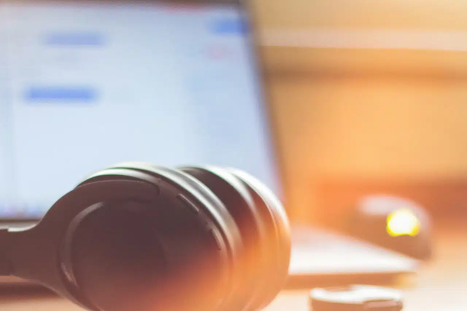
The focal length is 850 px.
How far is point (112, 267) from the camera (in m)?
0.41
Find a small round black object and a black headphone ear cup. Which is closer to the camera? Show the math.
Small round black object: pixel (356, 303), depth ≈ 45.5 cm
Black headphone ear cup: pixel (168, 240), depth ≈ 40.6 cm
Depths: 40.6 < 45.5
Answer: black headphone ear cup
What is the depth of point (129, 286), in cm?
41.3
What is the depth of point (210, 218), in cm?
40.9
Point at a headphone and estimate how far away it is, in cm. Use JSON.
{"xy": [143, 247], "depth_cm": 40.8}
